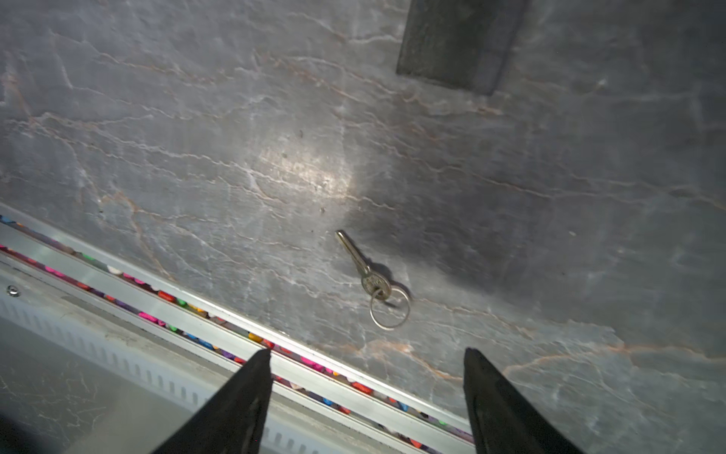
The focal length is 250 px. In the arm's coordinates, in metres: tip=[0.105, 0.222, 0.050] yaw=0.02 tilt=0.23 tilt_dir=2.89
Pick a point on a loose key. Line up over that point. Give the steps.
Loose key: at (363, 267)
Spot straight below the gripper: (380, 294)
Offset right in the image ≈ -0.010 m
Offset up in the image ≈ 0.012 m
Image right, in the arm's axes = (cos(yaw), sin(yaw)) = (cos(0.02), sin(0.02)) = (1.000, 0.020)
Image up, in the arm's axes = (-sin(yaw), cos(yaw)) = (-0.020, 1.000)
Move = offset right × image right + offset up × image up = -0.010 × (1.000, 0.020) + 0.012 × (-0.020, 1.000) = (-0.010, 0.012) m
Target = tip + move = (0.105, 0.222) + (-0.010, 0.012) = (0.095, 0.234) m
Distance to move = √((-0.010)² + 0.012²) = 0.016 m
Already lined up (within 0.02 m)? 0.016 < 0.02, so yes
